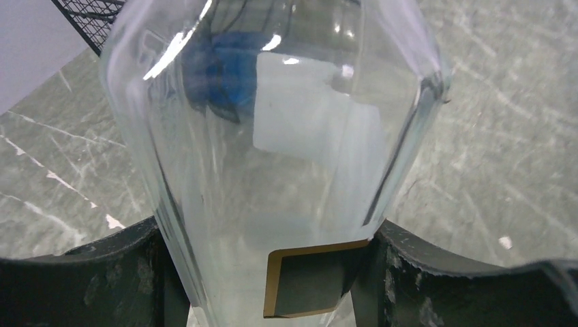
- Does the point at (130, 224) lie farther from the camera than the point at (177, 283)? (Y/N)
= Y
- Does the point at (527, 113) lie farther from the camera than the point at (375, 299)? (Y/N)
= Y
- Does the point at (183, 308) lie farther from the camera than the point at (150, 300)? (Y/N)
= Y
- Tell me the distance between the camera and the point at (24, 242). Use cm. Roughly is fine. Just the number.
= 32
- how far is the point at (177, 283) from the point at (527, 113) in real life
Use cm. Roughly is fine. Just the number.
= 38
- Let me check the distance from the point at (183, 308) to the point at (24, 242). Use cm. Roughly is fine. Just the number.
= 32
